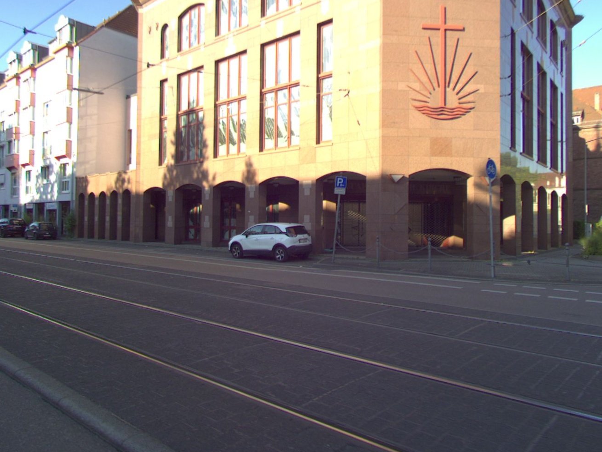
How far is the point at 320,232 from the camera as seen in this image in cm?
2112

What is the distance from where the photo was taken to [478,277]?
16.6m

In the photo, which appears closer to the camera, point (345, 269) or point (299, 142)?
point (345, 269)

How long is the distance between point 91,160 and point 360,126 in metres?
27.8

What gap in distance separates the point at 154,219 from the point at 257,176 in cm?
1469

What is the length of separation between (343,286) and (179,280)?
18.1 feet

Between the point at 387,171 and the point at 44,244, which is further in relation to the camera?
the point at 44,244

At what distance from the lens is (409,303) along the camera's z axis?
36.7ft

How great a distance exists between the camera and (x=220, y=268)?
70.1ft

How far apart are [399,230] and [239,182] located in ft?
30.8

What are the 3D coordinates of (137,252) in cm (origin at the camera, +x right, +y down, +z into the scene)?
(-1093, 172, 3049)

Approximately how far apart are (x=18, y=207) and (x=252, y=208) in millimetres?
34530

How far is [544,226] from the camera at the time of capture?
91.0ft

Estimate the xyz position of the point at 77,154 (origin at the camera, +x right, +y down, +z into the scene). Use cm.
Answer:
(-1858, -575, 3757)

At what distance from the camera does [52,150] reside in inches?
1592

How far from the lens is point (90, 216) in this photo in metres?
35.9

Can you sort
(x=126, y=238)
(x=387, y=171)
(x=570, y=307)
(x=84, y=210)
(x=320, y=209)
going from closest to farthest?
1. (x=570, y=307)
2. (x=387, y=171)
3. (x=320, y=209)
4. (x=126, y=238)
5. (x=84, y=210)

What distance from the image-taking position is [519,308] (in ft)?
35.3

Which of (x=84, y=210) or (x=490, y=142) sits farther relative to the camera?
(x=84, y=210)

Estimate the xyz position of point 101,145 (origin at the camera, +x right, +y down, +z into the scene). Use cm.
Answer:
(-1723, -673, 3901)

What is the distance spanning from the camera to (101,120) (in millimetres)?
38937

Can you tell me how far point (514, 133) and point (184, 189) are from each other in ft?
58.9

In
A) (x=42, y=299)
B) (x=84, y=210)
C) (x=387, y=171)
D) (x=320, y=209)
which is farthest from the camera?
(x=84, y=210)
